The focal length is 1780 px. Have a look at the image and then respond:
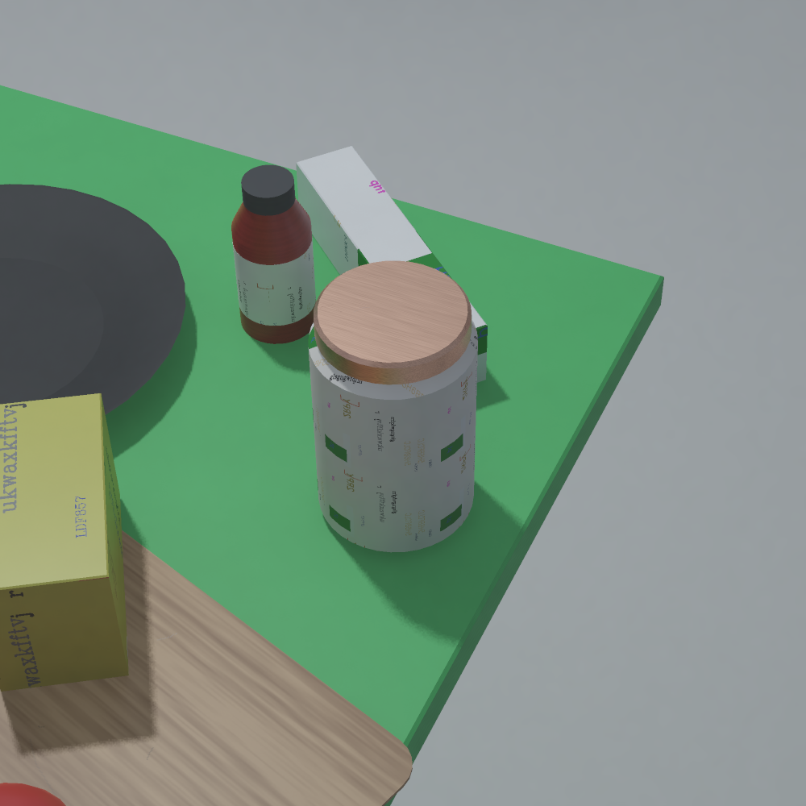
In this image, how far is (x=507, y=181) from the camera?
2202 millimetres

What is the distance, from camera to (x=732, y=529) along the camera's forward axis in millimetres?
1804

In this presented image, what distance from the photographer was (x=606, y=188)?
219.1 centimetres

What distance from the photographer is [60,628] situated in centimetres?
86.1

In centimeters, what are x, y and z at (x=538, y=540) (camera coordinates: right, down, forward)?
(13.7, 13.9, 179.7)

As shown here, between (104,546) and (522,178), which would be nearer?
(104,546)

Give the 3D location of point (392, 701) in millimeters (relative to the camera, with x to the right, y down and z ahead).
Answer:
(-5, 149, 886)

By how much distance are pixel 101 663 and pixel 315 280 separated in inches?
12.49

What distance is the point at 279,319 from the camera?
1.054m

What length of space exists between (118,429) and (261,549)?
0.125m

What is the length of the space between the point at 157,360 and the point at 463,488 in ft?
0.672

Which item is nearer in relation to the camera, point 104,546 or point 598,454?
point 104,546

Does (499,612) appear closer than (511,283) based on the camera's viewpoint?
No

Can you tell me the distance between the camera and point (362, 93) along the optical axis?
2335 millimetres

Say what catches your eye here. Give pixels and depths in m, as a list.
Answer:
- bottle (273, 258): 1.020 m
- box (60, 546): 0.852 m

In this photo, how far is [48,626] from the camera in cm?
85.9

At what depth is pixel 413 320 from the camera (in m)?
0.874
